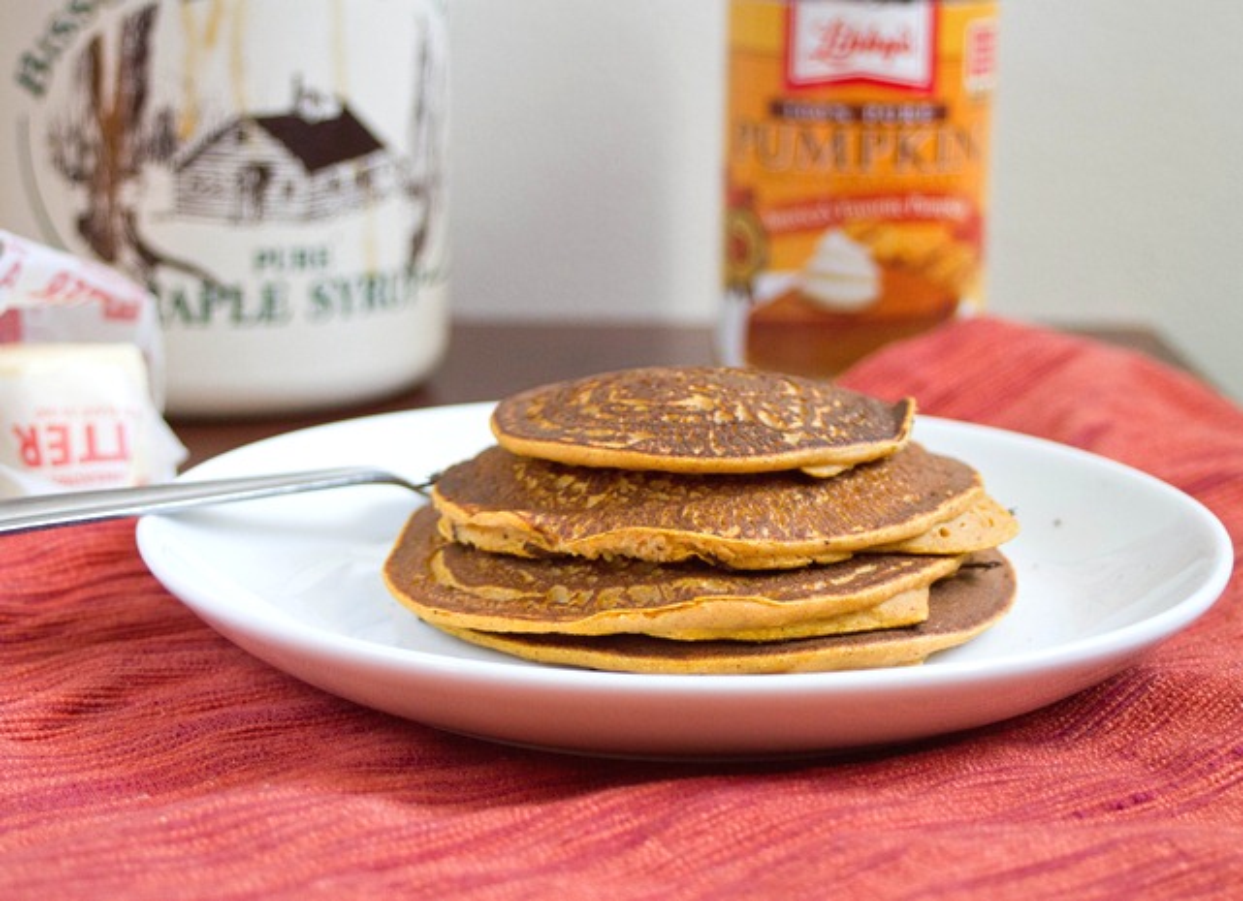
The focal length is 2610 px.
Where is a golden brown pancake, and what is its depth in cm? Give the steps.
Position in the image: (794, 655)
Endpoints: (448, 632), (1011, 605)
Span in the image = sqrt((1011 - 448)**2 + (632 - 605)**2) = 564 px
Physical span ~ 11.4 cm
Depth = focal length * physical span / span in the image = 2610 * 11.4 / 564 = 52.8 cm
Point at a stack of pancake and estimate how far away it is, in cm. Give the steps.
Position in the image: (704, 529)
Endpoints: (408, 524), (1013, 535)
Span in the image = sqrt((1013 - 408)**2 + (535 - 524)**2) = 605 px
Physical span ~ 12.7 cm
Depth = focal length * physical span / span in the image = 2610 * 12.7 / 605 = 54.8 cm
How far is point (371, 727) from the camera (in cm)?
53.9
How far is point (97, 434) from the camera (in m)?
0.67
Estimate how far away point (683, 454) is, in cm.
54.5
